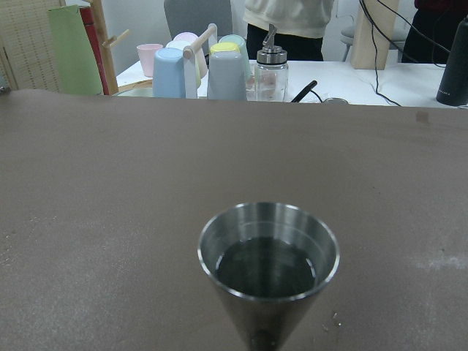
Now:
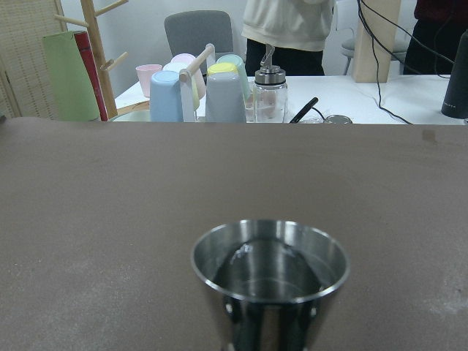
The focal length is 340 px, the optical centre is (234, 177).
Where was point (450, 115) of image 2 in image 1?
[444, 102]
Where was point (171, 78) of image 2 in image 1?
[175, 55]
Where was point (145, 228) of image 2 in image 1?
[152, 192]
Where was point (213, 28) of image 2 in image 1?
[213, 11]
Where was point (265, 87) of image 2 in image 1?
[267, 66]
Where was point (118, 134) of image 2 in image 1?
[122, 107]
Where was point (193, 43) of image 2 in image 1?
[192, 26]
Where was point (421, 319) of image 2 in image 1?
[407, 272]
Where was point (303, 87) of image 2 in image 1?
[302, 71]
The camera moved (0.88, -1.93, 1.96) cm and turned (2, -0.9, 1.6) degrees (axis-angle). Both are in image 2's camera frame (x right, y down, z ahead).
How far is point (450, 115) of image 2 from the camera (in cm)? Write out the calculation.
In image 1: (444, 102)
Lens distortion: small
Without the rotation = (444, 102) rotated by (-2, 0.9, -1.6) degrees = (448, 108)
Shift in y = 108 - 115 = -7 px, too small to triangulate
Estimated depth ≈ 79.2 cm
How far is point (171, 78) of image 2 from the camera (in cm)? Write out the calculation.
In image 1: (175, 55)
Lens distortion: small
Without the rotation = (175, 55) rotated by (-2, 0.9, -1.6) degrees = (178, 70)
Shift in y = 70 - 78 = -8 px, too small to triangulate
Estimated depth ≈ 56.7 cm
